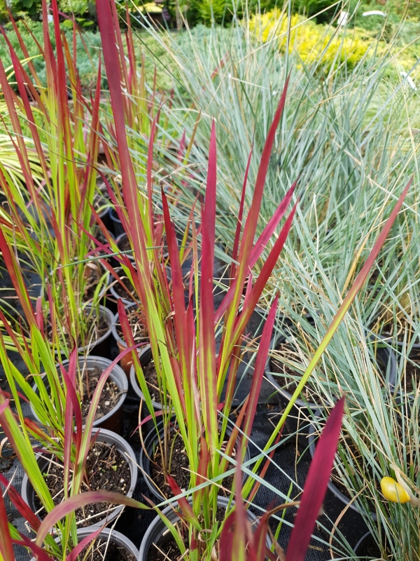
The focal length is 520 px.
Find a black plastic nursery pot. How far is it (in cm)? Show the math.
Location: (99, 437)
Opposite edges: (24, 499), (134, 460)
Apparent size = √((134 - 24)² + (499 - 460)²) = 117 px
Actual size ≈ 16.5 cm
Distance = focal length × actual size / apparent size = 520 × 16.5 / 117 = 73.3 cm
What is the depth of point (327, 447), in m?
0.34
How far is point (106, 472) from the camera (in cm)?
74.1
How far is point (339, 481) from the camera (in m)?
0.70
